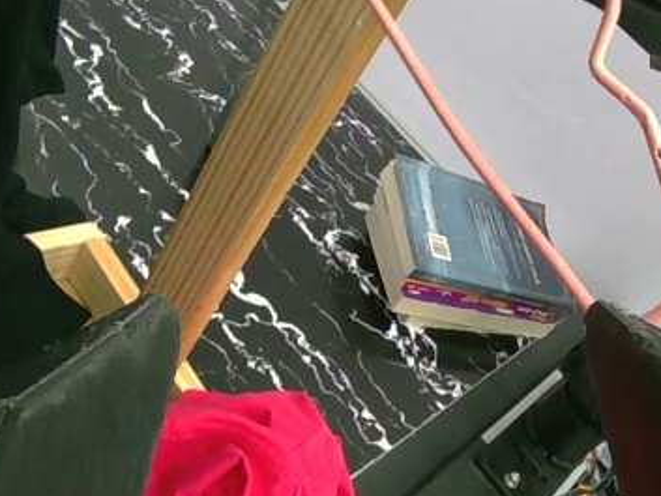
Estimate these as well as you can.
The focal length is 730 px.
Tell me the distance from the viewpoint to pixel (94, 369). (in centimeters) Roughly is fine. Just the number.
11
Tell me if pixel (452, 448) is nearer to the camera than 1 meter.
yes
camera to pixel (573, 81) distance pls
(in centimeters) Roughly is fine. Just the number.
91
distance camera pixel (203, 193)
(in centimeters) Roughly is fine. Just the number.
42
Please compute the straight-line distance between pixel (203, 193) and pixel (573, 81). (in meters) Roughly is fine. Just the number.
0.65
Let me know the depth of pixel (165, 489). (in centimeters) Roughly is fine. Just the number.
42
